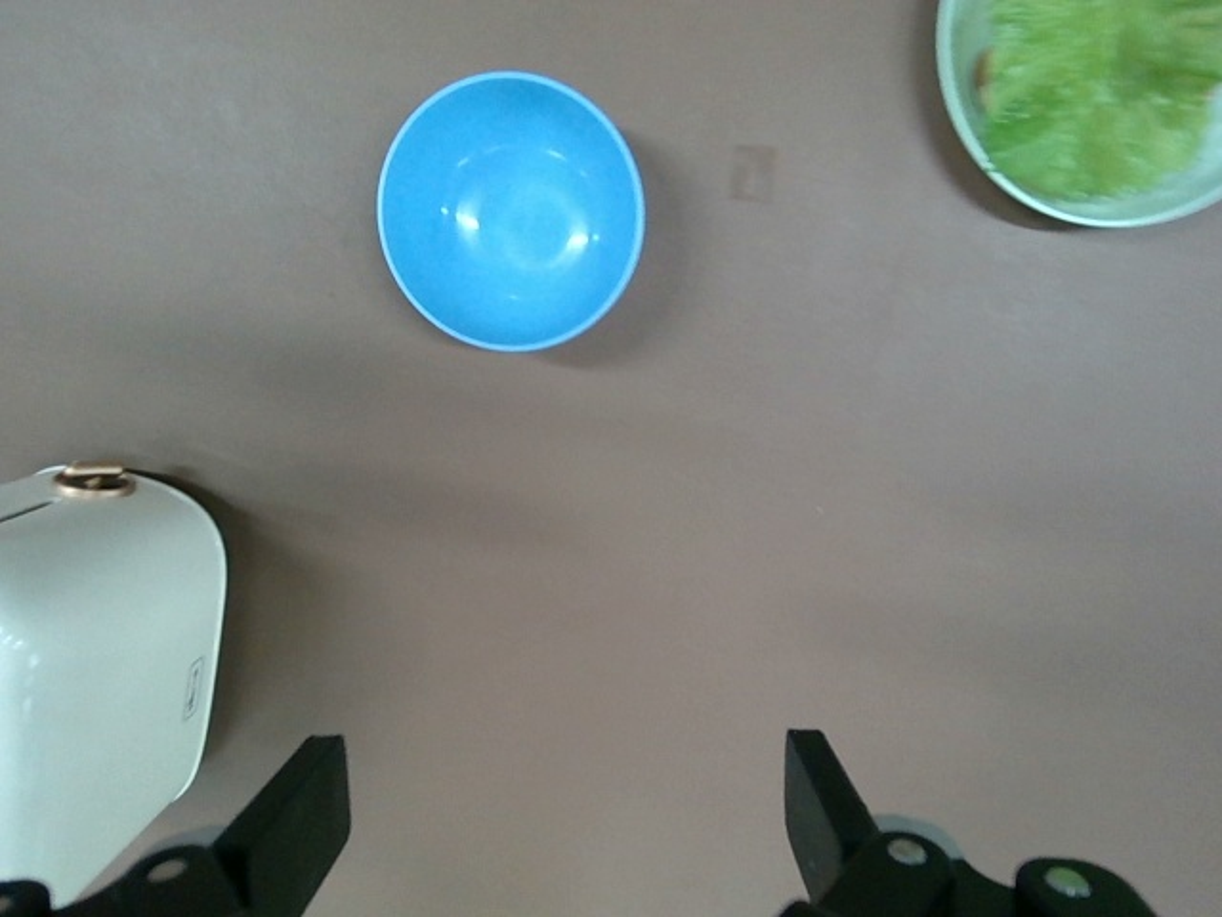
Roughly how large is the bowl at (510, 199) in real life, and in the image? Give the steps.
Physical size ~ 13.5 cm
Opposite edges: (511, 71), (511, 350)
Size in the image = 350 - 71 = 279 px
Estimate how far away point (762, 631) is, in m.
0.474
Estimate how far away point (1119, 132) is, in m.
0.371
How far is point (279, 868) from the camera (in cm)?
12.0
